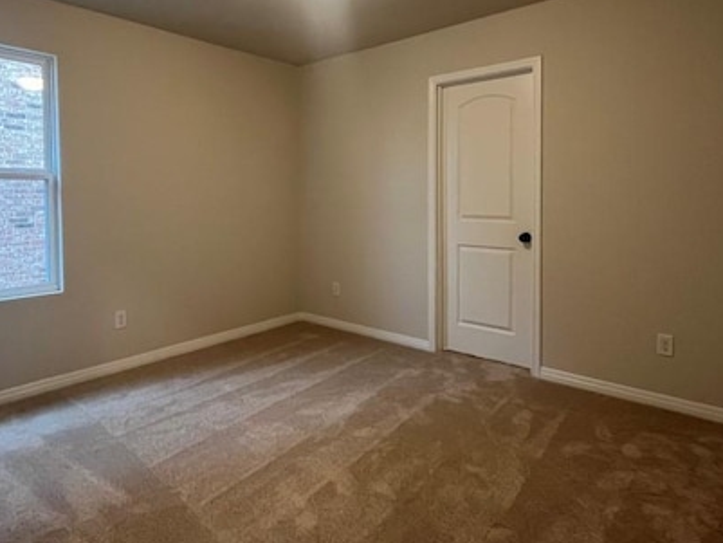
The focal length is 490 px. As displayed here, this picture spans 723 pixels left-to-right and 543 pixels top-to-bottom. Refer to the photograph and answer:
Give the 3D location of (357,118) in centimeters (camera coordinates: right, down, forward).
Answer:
(-4, -137, 413)

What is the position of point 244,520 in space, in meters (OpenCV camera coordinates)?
(-0.45, 0.93, 1.97)

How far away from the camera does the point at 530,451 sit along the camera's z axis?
2493mm

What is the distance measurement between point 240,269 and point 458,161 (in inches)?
81.7

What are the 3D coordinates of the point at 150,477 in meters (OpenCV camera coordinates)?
(-0.93, 0.88, 2.24)

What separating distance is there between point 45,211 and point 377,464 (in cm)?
258

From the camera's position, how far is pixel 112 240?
3360 millimetres

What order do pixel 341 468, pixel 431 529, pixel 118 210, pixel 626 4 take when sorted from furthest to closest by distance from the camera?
pixel 118 210 > pixel 626 4 > pixel 341 468 > pixel 431 529

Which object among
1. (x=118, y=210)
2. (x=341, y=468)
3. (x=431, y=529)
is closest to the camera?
(x=431, y=529)

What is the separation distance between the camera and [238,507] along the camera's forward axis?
2.05 metres

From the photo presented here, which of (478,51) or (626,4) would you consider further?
(478,51)

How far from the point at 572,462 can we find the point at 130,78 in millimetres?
3562

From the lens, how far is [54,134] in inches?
118

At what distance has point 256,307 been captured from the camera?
14.6ft

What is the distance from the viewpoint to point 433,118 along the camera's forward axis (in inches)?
144

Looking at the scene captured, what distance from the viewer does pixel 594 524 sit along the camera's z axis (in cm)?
199

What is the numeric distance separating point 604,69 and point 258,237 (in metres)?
3.00

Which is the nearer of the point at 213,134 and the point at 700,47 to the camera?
the point at 700,47

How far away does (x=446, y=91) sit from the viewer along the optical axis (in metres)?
3.62

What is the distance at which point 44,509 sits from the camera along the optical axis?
203 centimetres

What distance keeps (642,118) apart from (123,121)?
337 centimetres

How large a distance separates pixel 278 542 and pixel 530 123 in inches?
111

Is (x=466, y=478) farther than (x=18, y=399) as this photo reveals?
No
